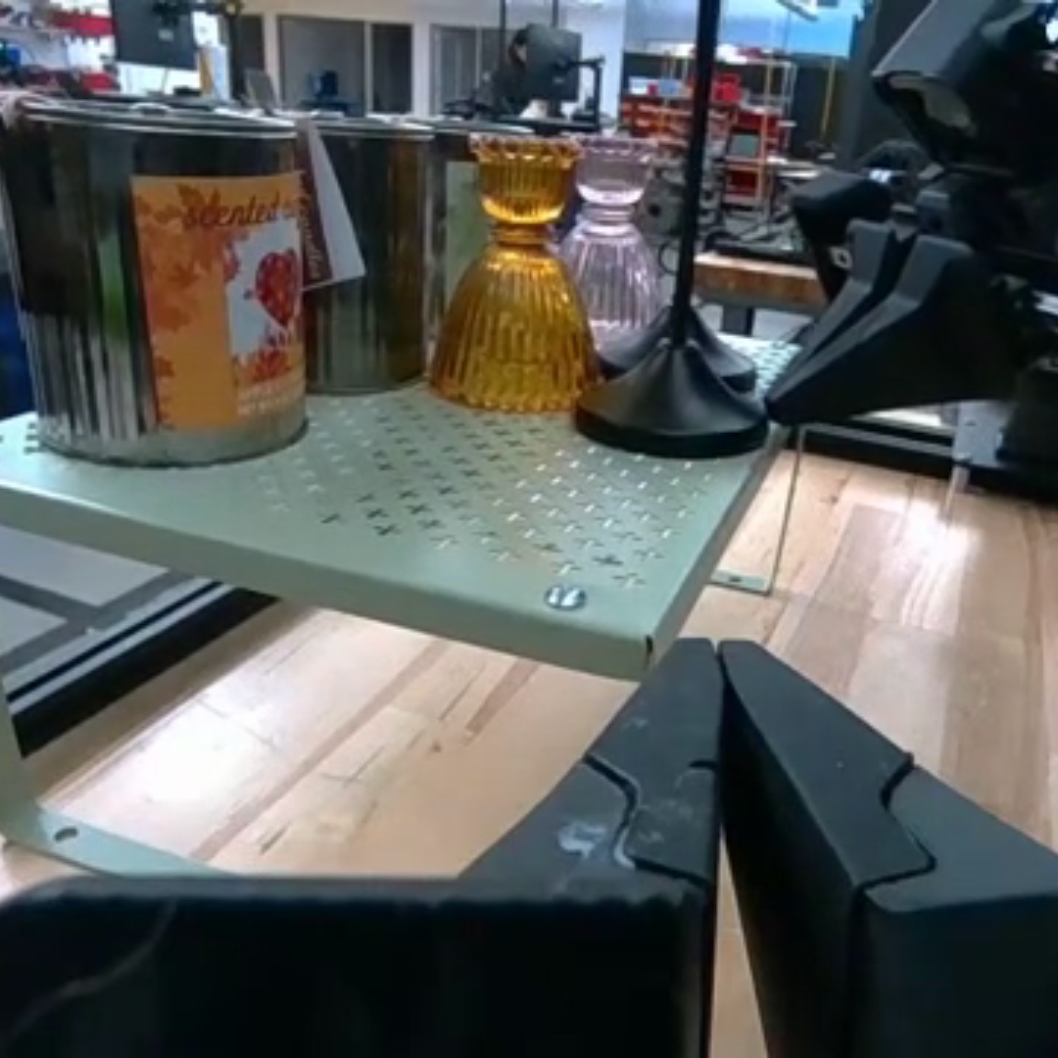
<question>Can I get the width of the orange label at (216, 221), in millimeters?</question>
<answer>43 mm.</answer>
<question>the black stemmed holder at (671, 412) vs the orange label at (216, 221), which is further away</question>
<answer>The black stemmed holder.</answer>
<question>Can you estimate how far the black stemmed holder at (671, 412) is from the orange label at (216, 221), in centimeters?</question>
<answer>14.2 cm.</answer>
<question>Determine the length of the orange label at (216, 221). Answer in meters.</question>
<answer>0.066 m.</answer>
